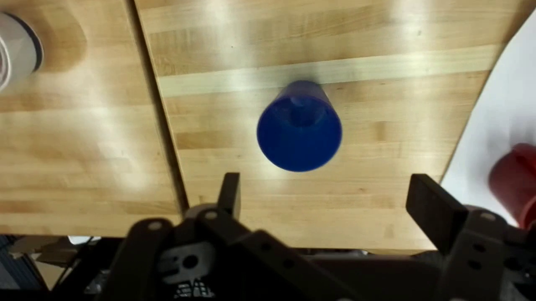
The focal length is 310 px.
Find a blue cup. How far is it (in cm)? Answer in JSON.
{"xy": [298, 126], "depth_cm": 30.0}
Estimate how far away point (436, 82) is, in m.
0.348
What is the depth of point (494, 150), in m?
0.371
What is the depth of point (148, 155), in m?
0.456
